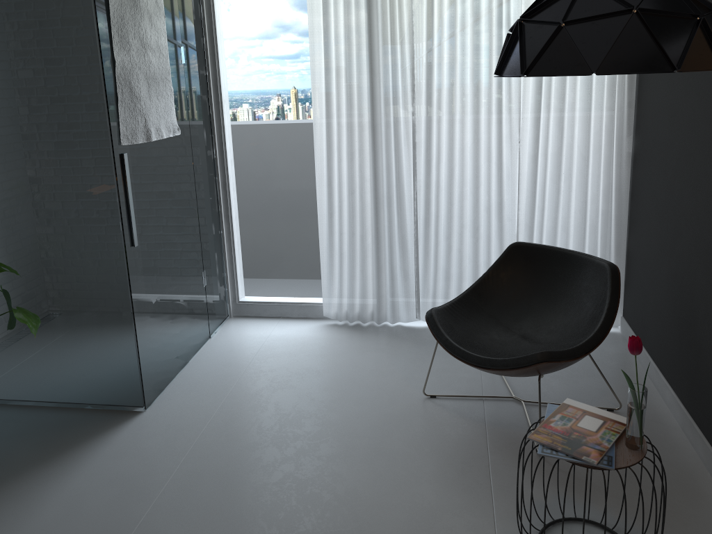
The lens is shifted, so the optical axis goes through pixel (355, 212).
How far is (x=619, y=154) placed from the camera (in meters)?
3.50

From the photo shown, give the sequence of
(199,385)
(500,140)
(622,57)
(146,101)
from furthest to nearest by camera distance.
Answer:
(500,140) → (199,385) → (146,101) → (622,57)

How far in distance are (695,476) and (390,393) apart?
1.36 m

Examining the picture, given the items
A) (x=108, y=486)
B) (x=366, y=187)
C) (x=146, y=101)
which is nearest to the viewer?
(x=108, y=486)

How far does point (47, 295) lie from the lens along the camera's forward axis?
2.97m

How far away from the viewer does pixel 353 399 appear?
3.07 meters

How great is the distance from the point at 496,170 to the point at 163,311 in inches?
80.1

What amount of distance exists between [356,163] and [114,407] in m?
1.89

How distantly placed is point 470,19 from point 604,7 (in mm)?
2114

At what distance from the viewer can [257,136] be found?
3933mm

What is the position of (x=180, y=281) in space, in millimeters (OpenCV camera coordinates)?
(-980, 385, 3428)

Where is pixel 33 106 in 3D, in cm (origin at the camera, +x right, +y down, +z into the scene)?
(-145, -47, 276)

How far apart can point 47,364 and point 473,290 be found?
2.18 m

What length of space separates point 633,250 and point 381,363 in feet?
5.14

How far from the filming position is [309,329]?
3921 millimetres

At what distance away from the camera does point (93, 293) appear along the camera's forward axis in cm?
293

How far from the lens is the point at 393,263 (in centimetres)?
386

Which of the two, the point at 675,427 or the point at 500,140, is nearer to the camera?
the point at 675,427

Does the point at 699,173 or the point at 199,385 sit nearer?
the point at 699,173

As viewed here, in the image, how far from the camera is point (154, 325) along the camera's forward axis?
10.3 ft

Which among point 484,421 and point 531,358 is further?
point 484,421

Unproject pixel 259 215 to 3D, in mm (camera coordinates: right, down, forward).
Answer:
(-635, 20, 4052)

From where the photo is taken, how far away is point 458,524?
220 centimetres
